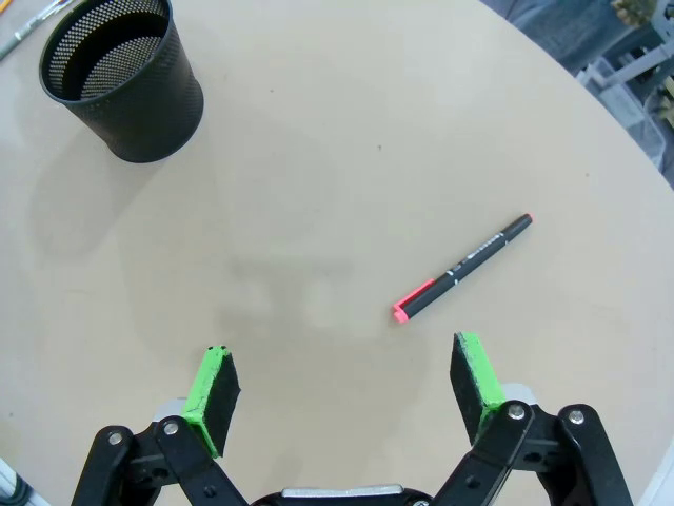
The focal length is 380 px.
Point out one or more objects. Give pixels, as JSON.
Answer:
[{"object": "black mesh pen holder", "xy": [120, 79]}]

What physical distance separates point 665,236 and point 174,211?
456mm

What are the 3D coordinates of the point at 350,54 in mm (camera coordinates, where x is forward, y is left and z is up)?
(267, -10, 159)

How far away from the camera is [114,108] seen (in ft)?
0.530

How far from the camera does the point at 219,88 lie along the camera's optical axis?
25.2 centimetres

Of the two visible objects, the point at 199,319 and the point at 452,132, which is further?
the point at 452,132

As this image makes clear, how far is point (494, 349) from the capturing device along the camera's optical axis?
0.844 feet

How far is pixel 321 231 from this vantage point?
0.820ft

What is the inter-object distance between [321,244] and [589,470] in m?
0.206

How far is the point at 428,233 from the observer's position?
25.9 centimetres

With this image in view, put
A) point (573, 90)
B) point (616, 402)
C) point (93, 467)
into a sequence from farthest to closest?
point (573, 90) > point (616, 402) > point (93, 467)

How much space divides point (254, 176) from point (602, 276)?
0.296 meters

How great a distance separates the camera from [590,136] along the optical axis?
290 mm

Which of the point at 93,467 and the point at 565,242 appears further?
the point at 565,242

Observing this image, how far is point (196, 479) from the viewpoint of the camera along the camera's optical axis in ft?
0.235

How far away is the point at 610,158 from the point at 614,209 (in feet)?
0.166

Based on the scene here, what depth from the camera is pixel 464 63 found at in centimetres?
27.9

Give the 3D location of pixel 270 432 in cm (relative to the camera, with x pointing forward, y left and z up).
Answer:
(23.2, 4.4, -11.3)
